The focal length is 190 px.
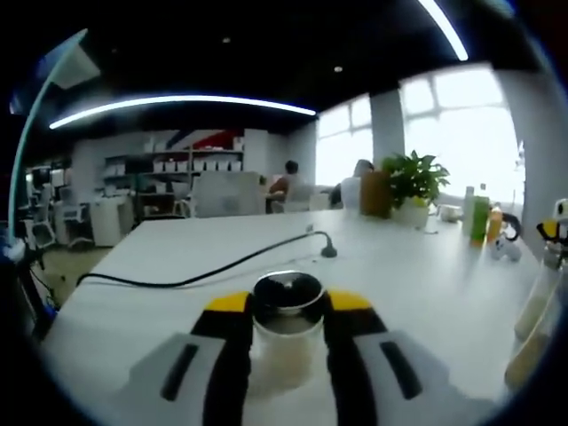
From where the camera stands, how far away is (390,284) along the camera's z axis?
0.865 feet

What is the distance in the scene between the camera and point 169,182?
13.222ft

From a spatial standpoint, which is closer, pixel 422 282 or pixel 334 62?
pixel 422 282

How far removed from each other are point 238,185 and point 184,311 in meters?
1.161

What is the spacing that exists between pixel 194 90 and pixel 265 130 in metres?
2.587

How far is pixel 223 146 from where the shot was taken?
4.650 meters

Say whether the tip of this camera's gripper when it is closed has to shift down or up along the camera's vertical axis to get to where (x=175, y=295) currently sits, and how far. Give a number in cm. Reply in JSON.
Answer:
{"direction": "down", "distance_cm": 7.5}

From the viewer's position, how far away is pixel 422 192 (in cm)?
72.4

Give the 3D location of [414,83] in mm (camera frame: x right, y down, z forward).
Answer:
(1903, -1912, 1807)

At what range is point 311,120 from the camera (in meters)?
4.370

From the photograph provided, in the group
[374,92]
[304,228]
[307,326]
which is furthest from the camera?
[374,92]

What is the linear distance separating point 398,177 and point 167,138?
17.121ft

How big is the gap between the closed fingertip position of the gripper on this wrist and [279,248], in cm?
32.9

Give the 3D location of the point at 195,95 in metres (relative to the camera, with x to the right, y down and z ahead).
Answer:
(-1.713, -2.118, 2.612)

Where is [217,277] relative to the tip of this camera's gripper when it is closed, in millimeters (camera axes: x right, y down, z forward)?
(-120, 65, 165)

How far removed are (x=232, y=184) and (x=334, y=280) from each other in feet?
3.710

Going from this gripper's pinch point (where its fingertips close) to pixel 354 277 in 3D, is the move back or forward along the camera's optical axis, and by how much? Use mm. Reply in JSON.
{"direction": "forward", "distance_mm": 179}

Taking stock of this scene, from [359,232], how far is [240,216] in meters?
0.550

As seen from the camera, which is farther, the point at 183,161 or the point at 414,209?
the point at 183,161

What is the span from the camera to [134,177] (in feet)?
8.313

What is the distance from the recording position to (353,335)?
0.190 feet

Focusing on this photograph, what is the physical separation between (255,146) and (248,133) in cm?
44.3

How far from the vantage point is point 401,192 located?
31.17 inches

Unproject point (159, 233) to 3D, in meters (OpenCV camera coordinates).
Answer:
(-0.436, 0.078, 0.510)

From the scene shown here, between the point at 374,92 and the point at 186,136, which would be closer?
the point at 374,92

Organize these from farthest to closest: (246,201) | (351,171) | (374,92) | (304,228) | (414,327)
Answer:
(351,171)
(374,92)
(246,201)
(304,228)
(414,327)

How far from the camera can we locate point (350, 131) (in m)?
3.283
